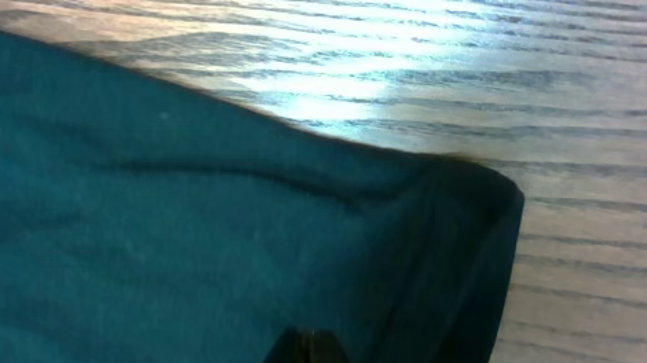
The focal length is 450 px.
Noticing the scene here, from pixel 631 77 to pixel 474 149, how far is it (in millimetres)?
47

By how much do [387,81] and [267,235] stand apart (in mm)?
67

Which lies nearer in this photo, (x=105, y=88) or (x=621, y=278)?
(x=621, y=278)

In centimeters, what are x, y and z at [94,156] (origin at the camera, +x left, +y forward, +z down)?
(8.8, 16.7, -1.0)

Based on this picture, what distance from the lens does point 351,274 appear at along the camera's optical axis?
0.157m

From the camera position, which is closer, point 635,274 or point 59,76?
point 635,274

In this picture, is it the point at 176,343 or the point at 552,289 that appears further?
the point at 176,343

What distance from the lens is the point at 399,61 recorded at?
144 millimetres

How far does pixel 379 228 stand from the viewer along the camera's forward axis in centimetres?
15.2

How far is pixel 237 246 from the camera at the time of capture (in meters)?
0.163

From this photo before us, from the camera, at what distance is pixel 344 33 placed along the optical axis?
14.6cm

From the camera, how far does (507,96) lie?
0.459ft

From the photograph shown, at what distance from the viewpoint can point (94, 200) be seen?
0.170 meters

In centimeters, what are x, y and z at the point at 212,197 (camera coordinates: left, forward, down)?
(4.0, 16.1, 0.6)

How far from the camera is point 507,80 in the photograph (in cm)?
13.9

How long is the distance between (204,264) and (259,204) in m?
0.033

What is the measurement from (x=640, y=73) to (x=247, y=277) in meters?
0.141

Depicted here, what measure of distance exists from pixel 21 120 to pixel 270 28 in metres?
0.106

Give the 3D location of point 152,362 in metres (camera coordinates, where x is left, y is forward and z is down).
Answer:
(0.070, 0.177, 0.074)

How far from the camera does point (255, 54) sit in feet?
0.502
